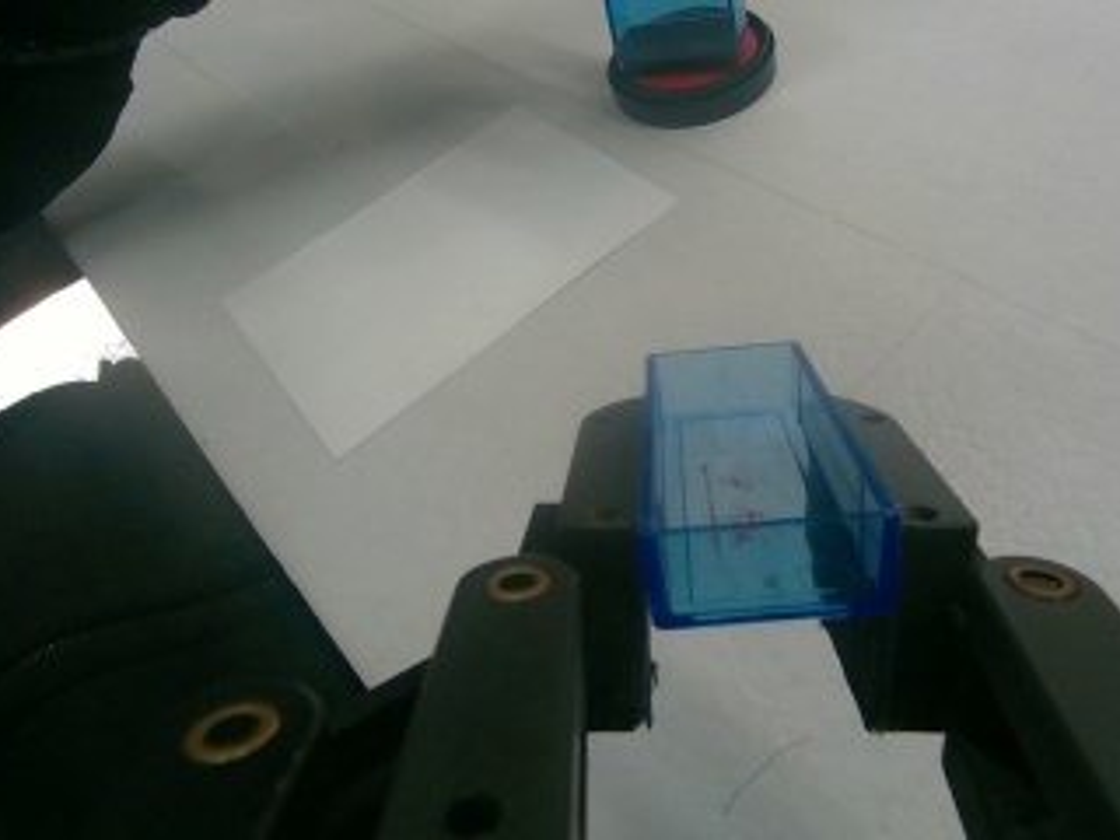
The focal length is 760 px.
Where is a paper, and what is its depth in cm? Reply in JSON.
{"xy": [393, 299], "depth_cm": 27.5}
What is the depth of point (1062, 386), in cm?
20.2
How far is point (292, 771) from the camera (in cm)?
5.3
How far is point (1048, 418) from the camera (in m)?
0.20
